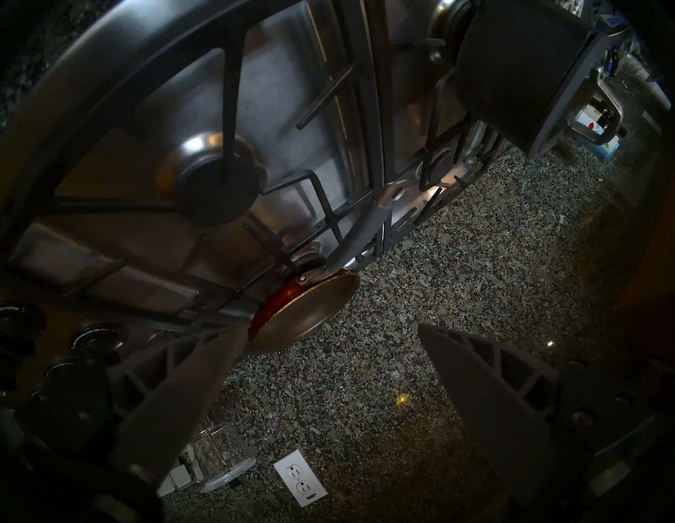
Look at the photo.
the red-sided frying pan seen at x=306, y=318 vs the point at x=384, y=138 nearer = point at x=384, y=138
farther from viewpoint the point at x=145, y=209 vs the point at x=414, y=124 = point at x=414, y=124
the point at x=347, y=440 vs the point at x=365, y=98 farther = point at x=347, y=440
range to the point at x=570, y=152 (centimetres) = 58.3
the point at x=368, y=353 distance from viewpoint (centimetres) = 53.6
